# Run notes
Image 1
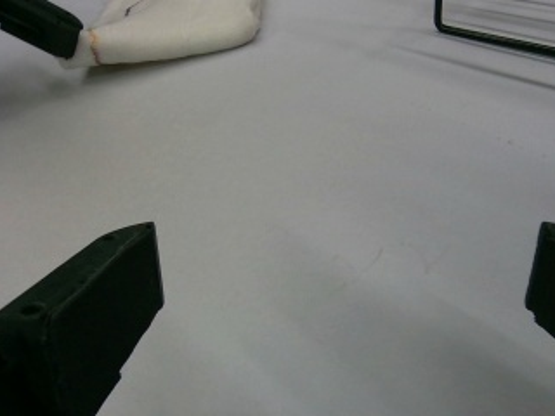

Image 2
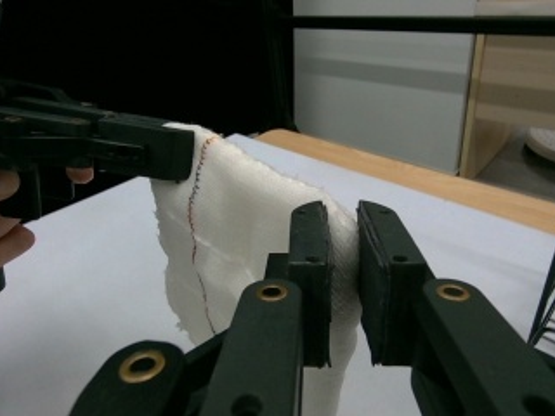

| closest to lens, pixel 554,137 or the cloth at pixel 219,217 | The cloth at pixel 219,217. |
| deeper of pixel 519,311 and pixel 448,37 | Pixel 448,37. |
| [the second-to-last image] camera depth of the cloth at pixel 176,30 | 10.6 inches. |
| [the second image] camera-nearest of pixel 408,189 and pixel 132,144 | Pixel 132,144. |
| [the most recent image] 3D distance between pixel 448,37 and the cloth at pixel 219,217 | 56.5 inches. |
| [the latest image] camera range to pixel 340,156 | 23.3 inches. |
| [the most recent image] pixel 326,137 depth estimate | 76.8 inches. |
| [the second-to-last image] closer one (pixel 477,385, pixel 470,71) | Pixel 477,385. |
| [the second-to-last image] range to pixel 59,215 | 8.0 inches. |
